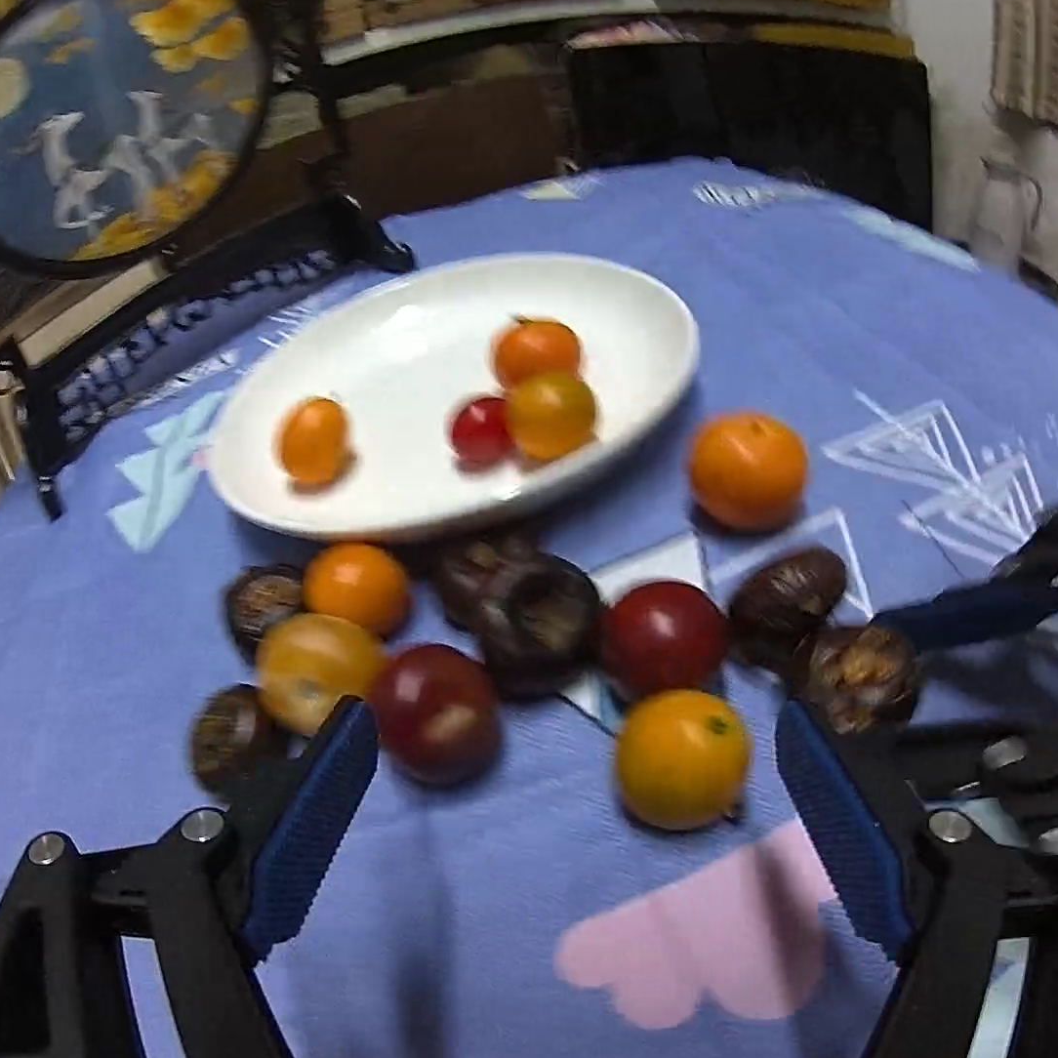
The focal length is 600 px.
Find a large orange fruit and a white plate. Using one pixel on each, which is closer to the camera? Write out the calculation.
Large orange fruit: pixel (749, 459), depth ≈ 20.1 cm
White plate: pixel (401, 353), depth ≈ 34.7 cm
Depths: 20.1 < 34.7
Closer to the camera: large orange fruit
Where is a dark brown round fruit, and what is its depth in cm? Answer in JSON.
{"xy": [787, 599], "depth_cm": 16.3}
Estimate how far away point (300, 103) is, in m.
0.868
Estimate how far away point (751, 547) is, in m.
0.217
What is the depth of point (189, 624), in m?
0.227
